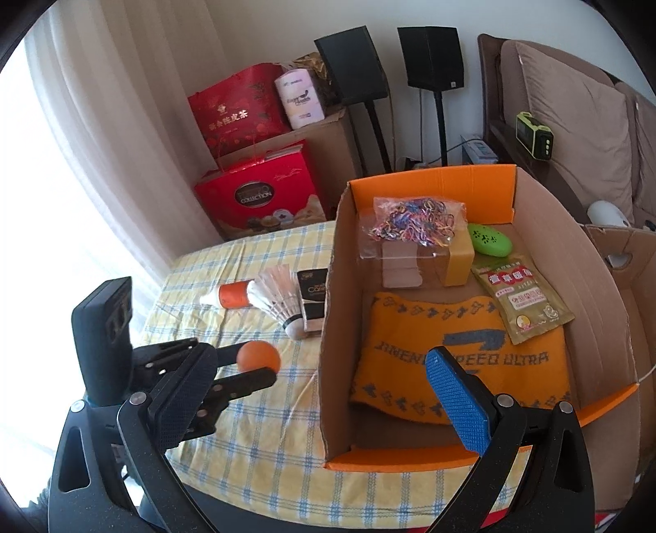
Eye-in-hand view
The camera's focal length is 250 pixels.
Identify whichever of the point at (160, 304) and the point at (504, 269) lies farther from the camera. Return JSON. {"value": "point at (160, 304)"}
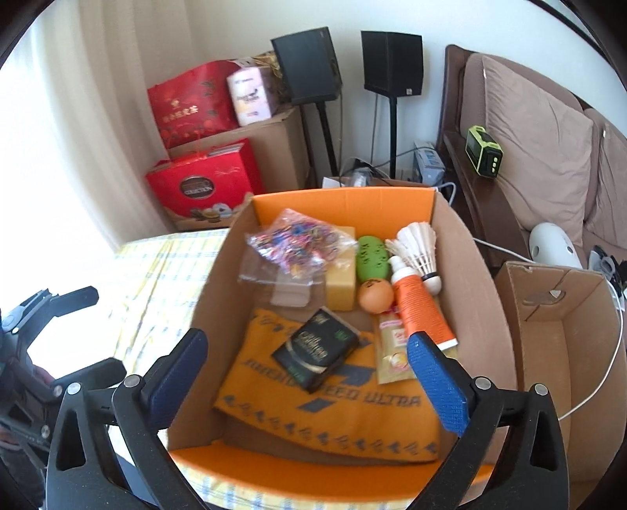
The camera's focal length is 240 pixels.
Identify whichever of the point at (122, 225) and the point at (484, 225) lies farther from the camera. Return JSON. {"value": "point at (122, 225)"}
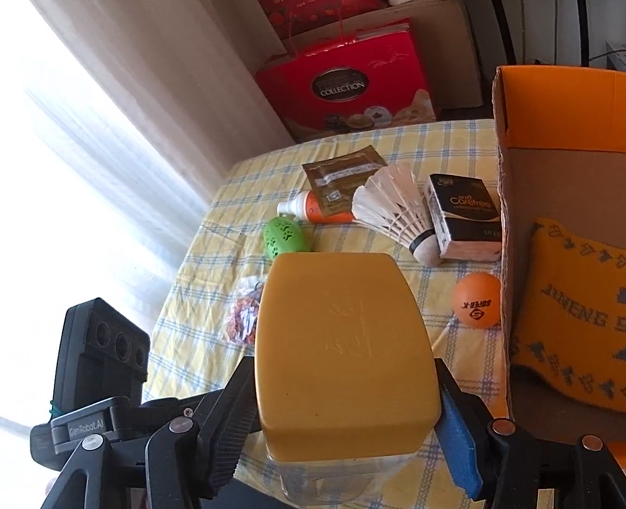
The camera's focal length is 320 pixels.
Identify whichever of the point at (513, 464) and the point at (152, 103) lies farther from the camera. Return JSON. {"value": "point at (152, 103)"}
